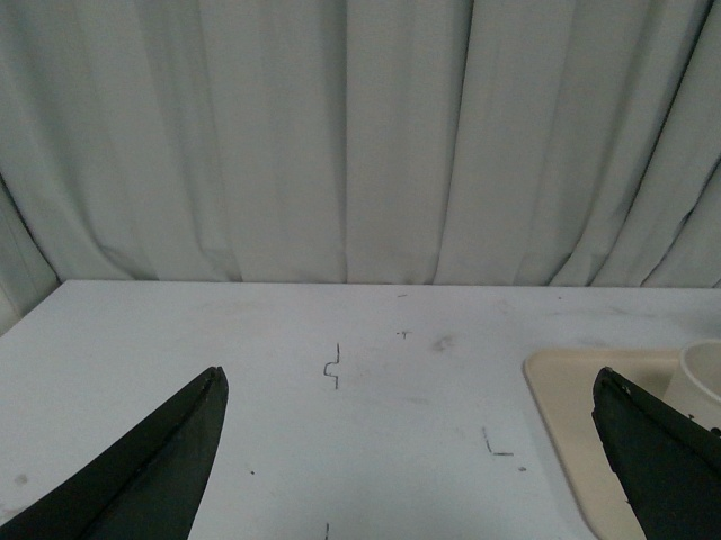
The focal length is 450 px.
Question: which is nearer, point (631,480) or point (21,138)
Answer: point (631,480)

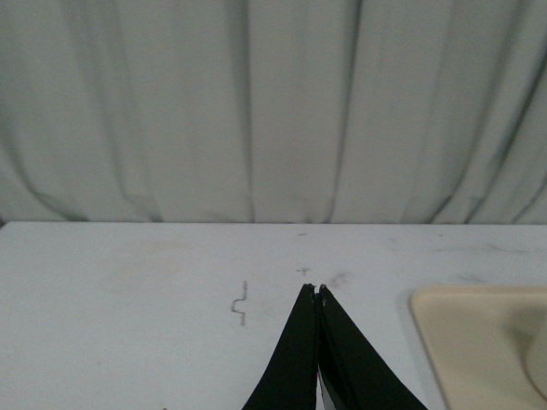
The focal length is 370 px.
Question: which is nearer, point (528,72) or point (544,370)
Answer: point (544,370)

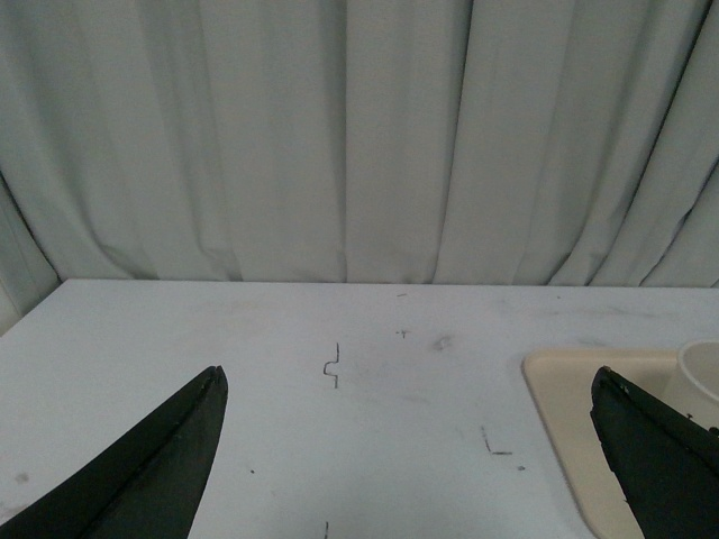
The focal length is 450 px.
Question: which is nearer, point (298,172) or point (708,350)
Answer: point (708,350)

